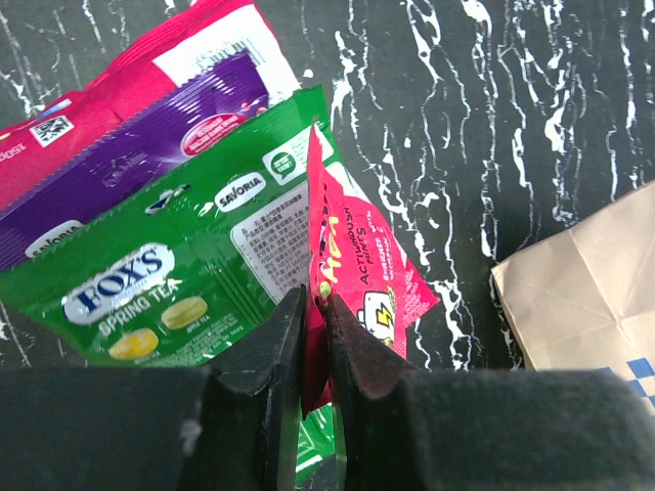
**If the arm must approach the purple packet at 191,118 from the side without crossing over the red packet at 358,261 in the image, should it come from the left or right?**
left

**Suppose a gust pushed the purple packet at 191,118 rightward in the camera's view. Would that bring it nearer to the red packet at 358,261 side to side?**
yes

